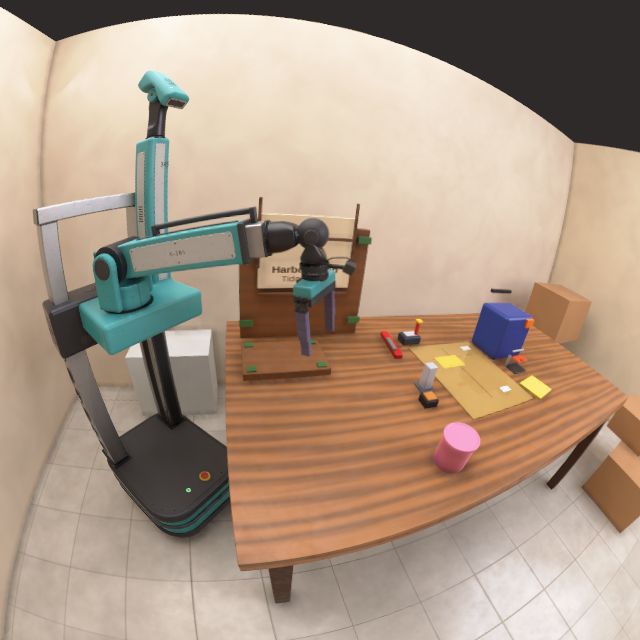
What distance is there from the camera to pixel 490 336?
119.7 cm

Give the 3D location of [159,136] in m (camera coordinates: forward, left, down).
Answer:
(0.697, 0.491, -0.561)

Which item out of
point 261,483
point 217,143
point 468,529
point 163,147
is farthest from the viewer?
point 217,143

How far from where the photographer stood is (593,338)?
6.478 ft

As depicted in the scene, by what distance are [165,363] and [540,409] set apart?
1.533 meters

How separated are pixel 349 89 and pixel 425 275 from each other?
4.455 feet

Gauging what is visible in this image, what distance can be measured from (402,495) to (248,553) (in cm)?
37.1

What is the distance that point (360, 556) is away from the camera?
101.0cm

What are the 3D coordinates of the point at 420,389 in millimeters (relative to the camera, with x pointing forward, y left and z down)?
(970, -348, 240)

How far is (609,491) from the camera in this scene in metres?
0.979

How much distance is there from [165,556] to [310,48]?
2.632m

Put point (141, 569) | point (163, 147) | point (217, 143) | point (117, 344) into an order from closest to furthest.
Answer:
point (117, 344)
point (163, 147)
point (141, 569)
point (217, 143)

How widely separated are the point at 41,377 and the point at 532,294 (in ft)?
11.645

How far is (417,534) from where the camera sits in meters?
1.107

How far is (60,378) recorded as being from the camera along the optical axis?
1407 millimetres

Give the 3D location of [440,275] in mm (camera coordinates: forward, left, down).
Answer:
(2080, -899, -332)

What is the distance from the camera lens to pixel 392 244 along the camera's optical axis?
1868mm

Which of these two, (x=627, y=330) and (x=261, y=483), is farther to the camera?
(x=627, y=330)

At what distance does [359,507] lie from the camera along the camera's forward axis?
22.38 inches

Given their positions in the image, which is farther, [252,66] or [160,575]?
[252,66]

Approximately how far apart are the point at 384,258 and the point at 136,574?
2219 millimetres

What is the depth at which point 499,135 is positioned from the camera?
1.667 meters

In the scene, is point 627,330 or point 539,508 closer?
point 539,508
